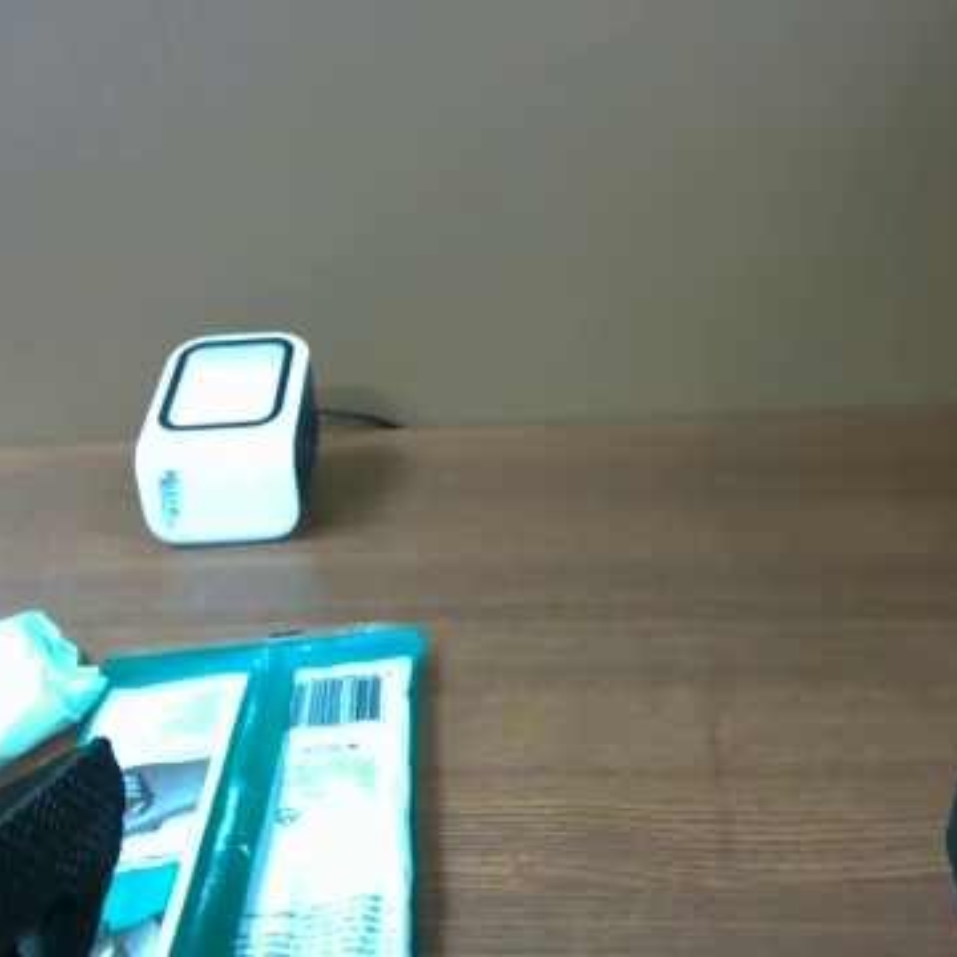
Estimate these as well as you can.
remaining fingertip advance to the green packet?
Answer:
18.9 cm.
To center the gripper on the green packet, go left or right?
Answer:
Left.
